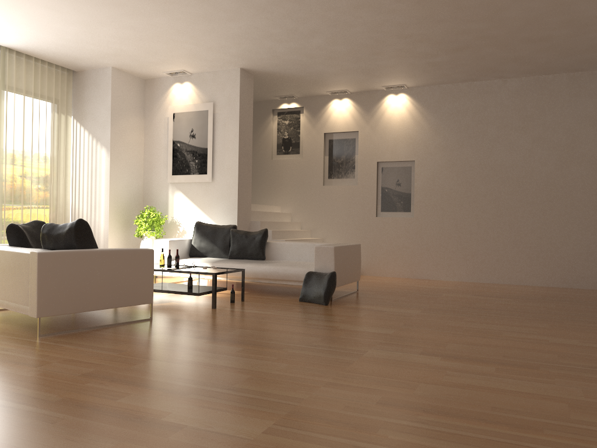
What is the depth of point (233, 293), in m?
6.637
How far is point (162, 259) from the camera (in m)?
6.763
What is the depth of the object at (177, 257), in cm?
681.9
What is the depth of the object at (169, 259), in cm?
675.6
